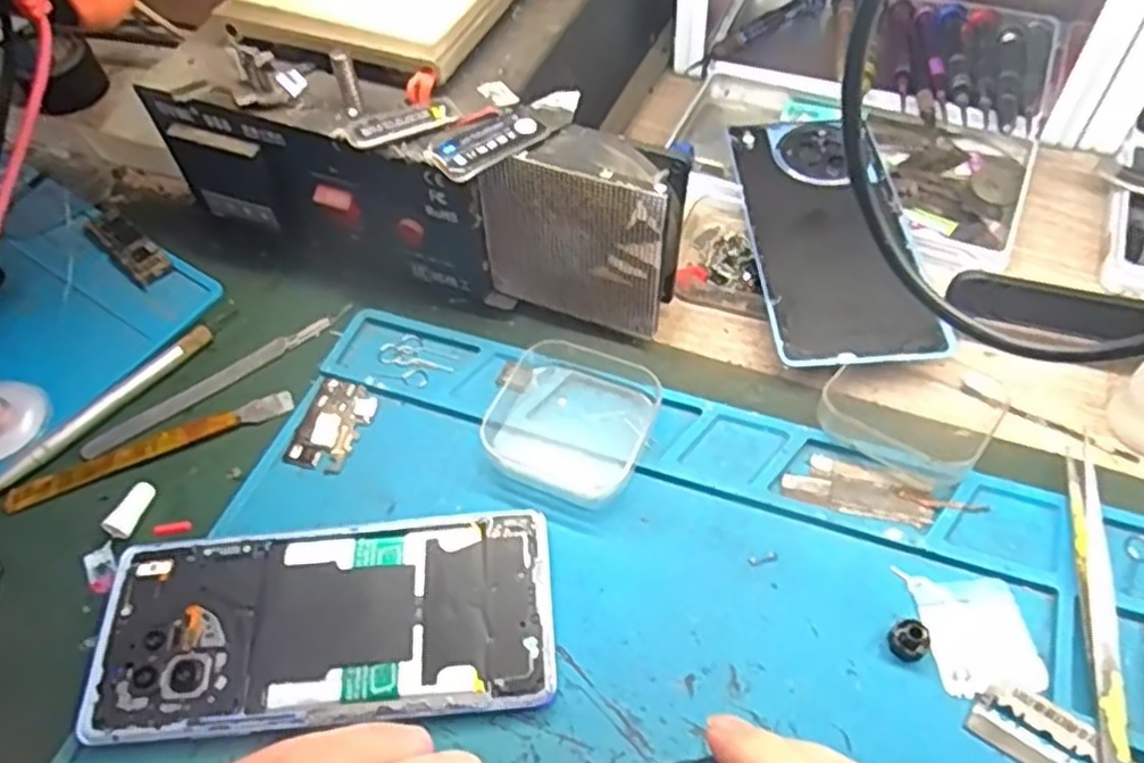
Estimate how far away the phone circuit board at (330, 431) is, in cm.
34.3
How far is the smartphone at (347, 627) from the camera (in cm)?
29.0
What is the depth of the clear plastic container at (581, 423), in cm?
32.9
